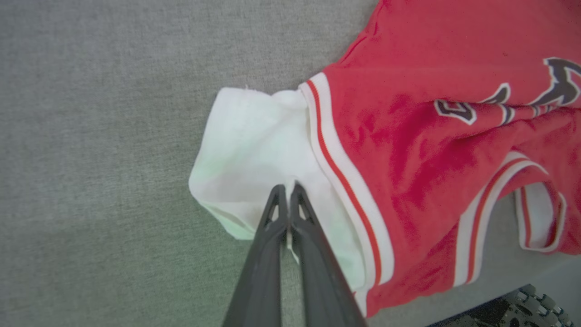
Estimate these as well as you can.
distance camera the surface at column 101, row 91
Reply in plain English.
Answer:
Depth: 0.128 m.
How far off is the surface at column 357, row 50 from whoever took this picture? Reply in plain English.
Answer:
Roughly 0.155 m.
I want to know how far the surface at column 368, row 156 is from the camera. Reply in plain English.
Answer:
Approximately 0.143 m.
Estimate the camera's range to the surface at column 324, row 127. Reply in plain English.
Answer:
About 0.138 m.
What's the camera's distance to the surface at column 80, row 199? Reply in plain English.
Answer:
That's 0.124 m.
Distance of the surface at column 288, row 86 from the lens? Reply in plain English.
Answer:
Roughly 0.150 m.
What's the camera's distance to the surface at column 398, row 180? Reply in plain English.
Answer:
Maybe 0.146 m.
